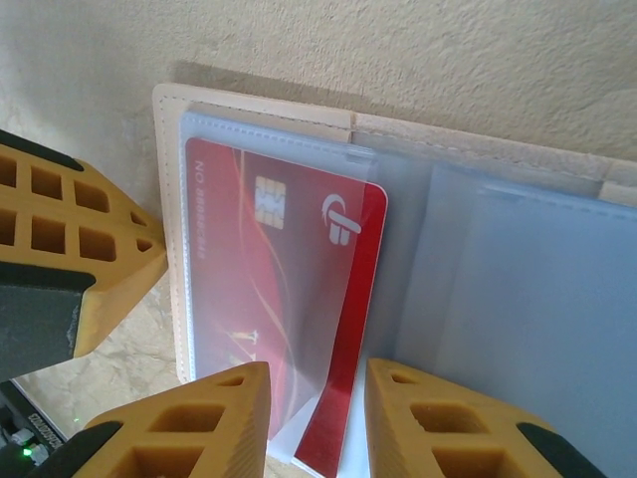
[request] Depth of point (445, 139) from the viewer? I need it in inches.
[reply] Roughly 2.8 inches.
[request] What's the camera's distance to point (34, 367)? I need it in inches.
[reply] The camera is 4.2 inches from point (34, 367).
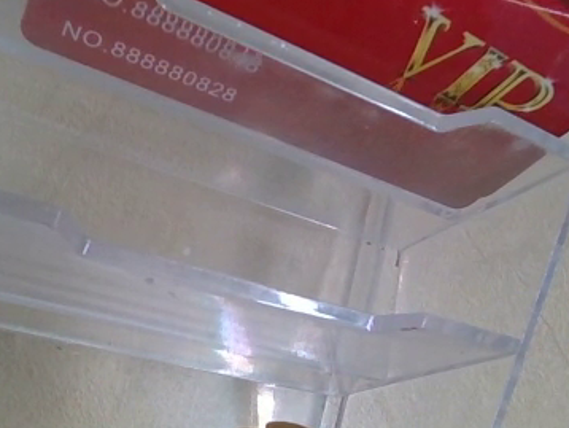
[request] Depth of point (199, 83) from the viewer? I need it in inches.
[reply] Roughly 3.7 inches.
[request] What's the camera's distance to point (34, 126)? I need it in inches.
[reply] The camera is 4.6 inches from point (34, 126).
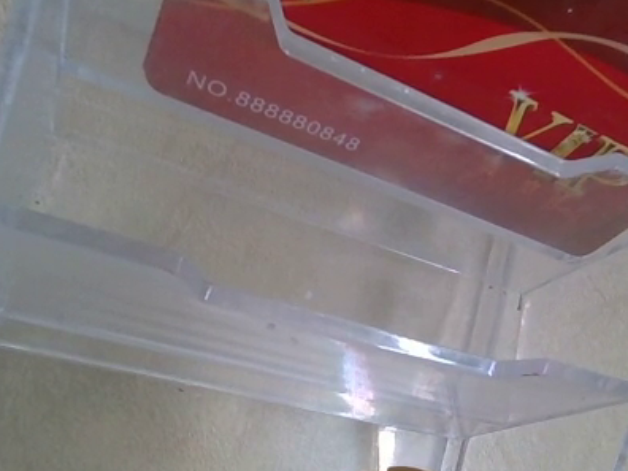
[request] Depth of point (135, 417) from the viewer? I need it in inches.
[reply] Roughly 4.7 inches.
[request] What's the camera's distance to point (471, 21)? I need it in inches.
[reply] The camera is 3.1 inches from point (471, 21).
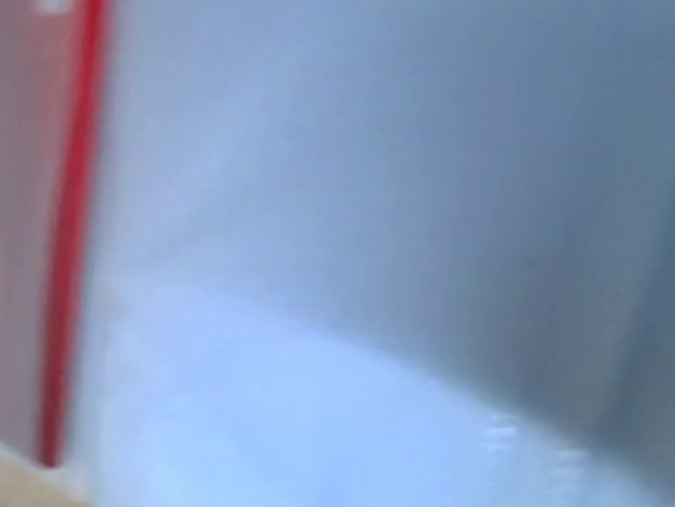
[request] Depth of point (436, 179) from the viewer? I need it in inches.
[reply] Roughly 4.4 inches.
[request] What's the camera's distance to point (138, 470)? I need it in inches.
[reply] The camera is 5.8 inches from point (138, 470).
